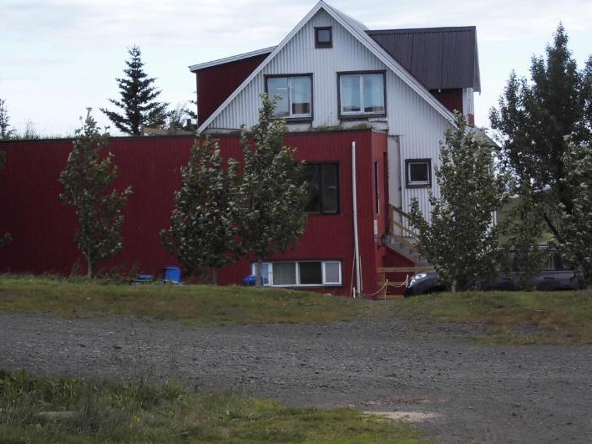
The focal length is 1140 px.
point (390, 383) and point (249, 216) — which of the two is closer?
point (390, 383)

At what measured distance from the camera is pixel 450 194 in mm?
23326

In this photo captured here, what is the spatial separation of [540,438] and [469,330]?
27.9ft

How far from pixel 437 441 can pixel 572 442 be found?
3.78ft

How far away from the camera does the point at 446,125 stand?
40802 mm

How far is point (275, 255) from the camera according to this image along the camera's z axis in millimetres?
33002

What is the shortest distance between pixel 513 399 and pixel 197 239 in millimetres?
13870

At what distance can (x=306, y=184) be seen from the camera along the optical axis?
25582 millimetres

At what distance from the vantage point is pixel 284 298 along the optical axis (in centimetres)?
2186

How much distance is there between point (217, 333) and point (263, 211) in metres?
7.45

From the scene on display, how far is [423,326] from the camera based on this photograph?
19238 mm

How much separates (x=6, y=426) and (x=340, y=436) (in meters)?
2.96

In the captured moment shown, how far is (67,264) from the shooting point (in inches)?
1248

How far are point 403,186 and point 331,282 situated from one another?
900 centimetres

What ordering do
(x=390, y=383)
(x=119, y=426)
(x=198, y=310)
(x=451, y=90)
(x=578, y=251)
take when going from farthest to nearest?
(x=451, y=90)
(x=578, y=251)
(x=198, y=310)
(x=390, y=383)
(x=119, y=426)

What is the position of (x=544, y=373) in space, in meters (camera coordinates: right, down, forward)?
(3.14, 1.91, 14.48)

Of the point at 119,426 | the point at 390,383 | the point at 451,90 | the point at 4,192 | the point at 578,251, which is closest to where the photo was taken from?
the point at 119,426

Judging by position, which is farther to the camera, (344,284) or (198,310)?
(344,284)

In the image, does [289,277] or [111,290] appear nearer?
[111,290]

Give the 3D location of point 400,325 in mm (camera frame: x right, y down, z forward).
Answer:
(1767, 1752, 19376)

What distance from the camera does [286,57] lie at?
42.5 metres

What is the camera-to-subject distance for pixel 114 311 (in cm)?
2011

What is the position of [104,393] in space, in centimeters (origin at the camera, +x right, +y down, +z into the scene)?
(-195, 174, 1167)
